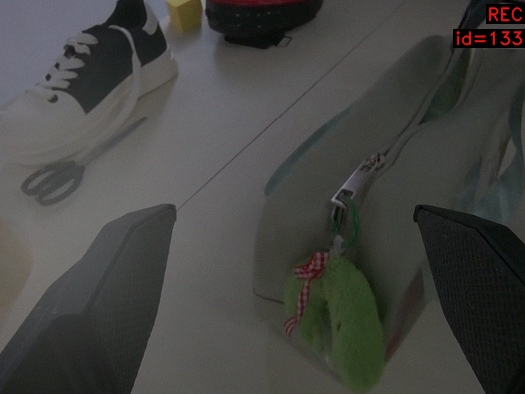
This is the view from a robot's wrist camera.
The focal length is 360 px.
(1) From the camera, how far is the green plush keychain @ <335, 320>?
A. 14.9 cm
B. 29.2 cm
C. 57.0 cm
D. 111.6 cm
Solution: A.
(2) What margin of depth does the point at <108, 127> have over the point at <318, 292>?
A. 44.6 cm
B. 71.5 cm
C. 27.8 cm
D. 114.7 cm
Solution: C.
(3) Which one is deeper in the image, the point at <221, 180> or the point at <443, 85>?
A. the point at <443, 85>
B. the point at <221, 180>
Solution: B.
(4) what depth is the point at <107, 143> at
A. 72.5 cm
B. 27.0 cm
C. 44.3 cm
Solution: C.
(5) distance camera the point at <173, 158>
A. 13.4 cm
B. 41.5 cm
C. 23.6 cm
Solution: B.
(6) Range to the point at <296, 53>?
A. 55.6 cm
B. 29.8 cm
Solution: A.
